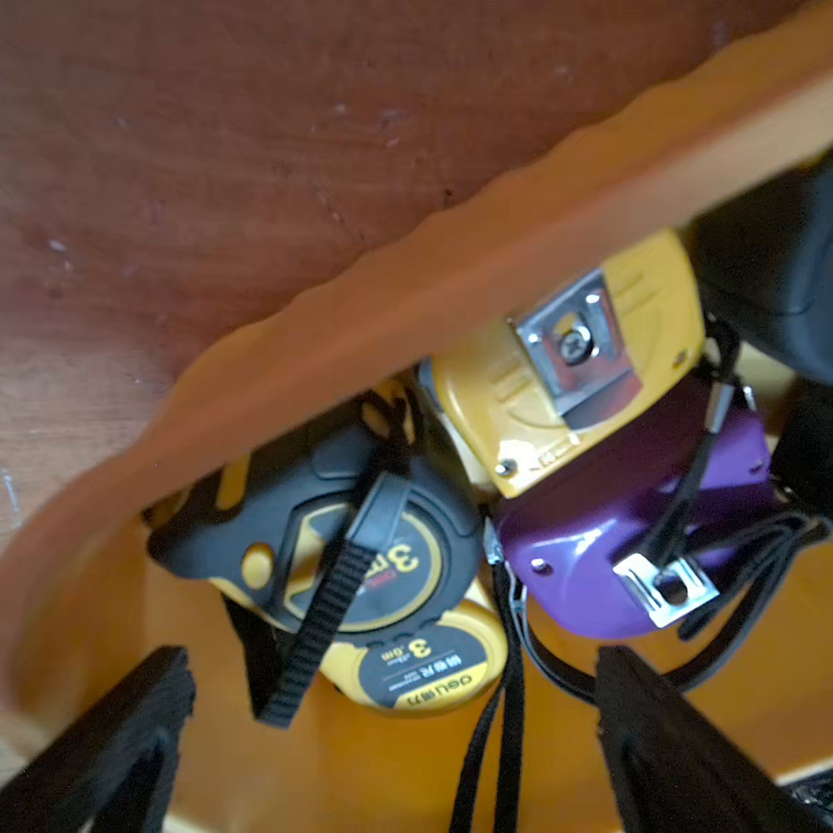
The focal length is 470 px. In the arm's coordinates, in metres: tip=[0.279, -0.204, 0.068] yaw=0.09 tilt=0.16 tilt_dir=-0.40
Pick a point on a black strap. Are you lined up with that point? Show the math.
Black strap: pixel (513, 675)
Where the gripper would land: (373, 614)
Offset right in the image ≈ 0.043 m
Offset up in the image ≈ -0.045 m
Image right, in the arm's axes = (cos(yaw), sin(yaw)) = (cos(0.09), sin(0.09)) = (0.996, 0.090)
Image up, in the arm's axes = (-sin(yaw), cos(yaw)) = (-0.090, 0.996)
Move = offset right * image right + offset up * image up = 0.043 * (0.996, 0.090) + (-0.045) * (-0.090, 0.996) = (0.047, -0.041) m
Goal = tip + move = (0.279, -0.204) + (0.047, -0.041) = (0.326, -0.245) m
Length of the move = sqrt(0.047^2 + (-0.041)^2) = 0.062 m
Lined up (within 0.02 m)? 0.062 >= 0.02, so no
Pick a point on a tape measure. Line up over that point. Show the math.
Tape measure: pixel (550, 377)
Where the gripper would land: (373, 614)
Offset right in the image ≈ 0.042 m
Offset up in the image ≈ 0.043 m
Image right, in the arm's axes = (cos(yaw), sin(yaw)) = (cos(0.09), sin(0.09)) = (0.996, 0.090)
Image up, in the arm's axes = (-sin(yaw), cos(yaw)) = (-0.090, 0.996)
Move = offset right * image right + offset up * image up = 0.042 * (0.996, 0.090) + 0.043 * (-0.090, 0.996) = (0.038, 0.047) m
Goal = tip + move = (0.279, -0.204) + (0.038, 0.047) = (0.317, -0.157) m
Length of the move = sqrt(0.038^2 + 0.047^2) = 0.060 m
Lined up already (within 0.02 m)? 0.060 >= 0.02, so no
